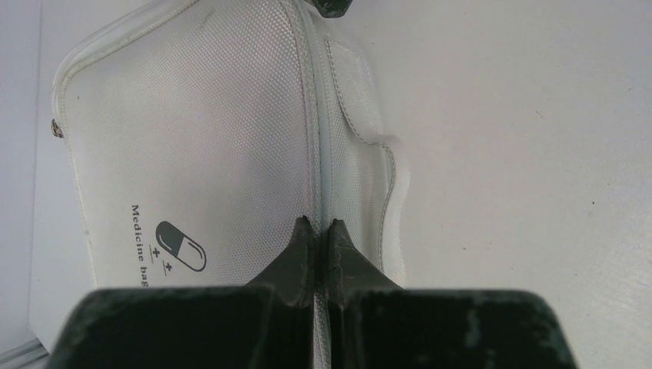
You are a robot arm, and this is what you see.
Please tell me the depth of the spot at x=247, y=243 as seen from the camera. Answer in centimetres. 16.3 centimetres
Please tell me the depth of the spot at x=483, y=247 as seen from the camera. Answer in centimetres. 19.2 centimetres
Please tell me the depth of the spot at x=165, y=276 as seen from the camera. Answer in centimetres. 20.2 centimetres
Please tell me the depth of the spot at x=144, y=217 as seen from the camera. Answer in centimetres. 20.3 centimetres
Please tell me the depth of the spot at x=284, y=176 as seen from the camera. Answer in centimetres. 14.4 centimetres
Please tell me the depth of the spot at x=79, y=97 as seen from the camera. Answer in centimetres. 21.0 centimetres
